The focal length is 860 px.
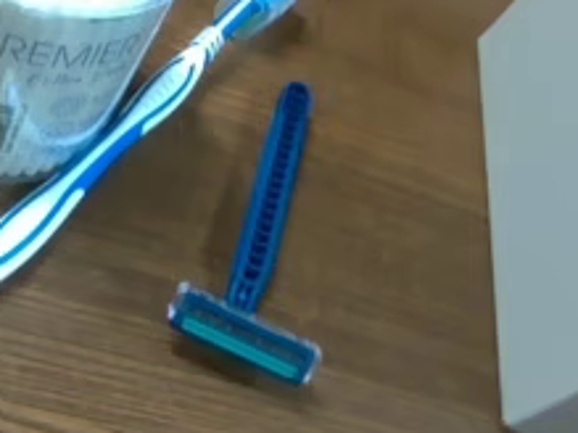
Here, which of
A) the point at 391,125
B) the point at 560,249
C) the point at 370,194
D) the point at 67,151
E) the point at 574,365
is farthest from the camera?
the point at 391,125

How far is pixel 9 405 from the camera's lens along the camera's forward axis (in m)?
0.211

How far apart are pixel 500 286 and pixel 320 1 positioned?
13.5 cm

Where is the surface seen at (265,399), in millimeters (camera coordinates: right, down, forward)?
(-8, 51, 247)

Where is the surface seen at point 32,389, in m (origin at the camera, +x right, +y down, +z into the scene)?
(-0.065, 0.044, 0.216)

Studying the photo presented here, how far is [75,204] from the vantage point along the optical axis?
24.0 cm

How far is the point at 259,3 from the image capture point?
306 millimetres

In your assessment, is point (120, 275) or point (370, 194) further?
point (370, 194)

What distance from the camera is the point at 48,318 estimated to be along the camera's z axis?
22.8 centimetres

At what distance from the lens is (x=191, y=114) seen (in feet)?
0.949

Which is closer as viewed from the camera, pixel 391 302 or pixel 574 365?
pixel 574 365

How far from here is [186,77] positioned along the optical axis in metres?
0.276

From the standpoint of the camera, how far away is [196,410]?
0.771 feet

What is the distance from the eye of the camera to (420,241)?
30.7 centimetres

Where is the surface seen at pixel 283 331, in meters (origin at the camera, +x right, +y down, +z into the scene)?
(-0.002, 0.031, 0.242)

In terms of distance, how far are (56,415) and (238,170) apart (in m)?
0.105

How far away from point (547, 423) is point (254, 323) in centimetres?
9.9

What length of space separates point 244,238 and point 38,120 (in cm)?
7.8

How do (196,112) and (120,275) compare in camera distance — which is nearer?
(120,275)

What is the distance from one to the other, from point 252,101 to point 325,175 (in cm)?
3.7

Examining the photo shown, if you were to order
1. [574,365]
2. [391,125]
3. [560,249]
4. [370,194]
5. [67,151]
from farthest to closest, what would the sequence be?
[391,125]
[370,194]
[560,249]
[574,365]
[67,151]

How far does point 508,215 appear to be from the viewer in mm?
320

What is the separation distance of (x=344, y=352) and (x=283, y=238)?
0.131 feet
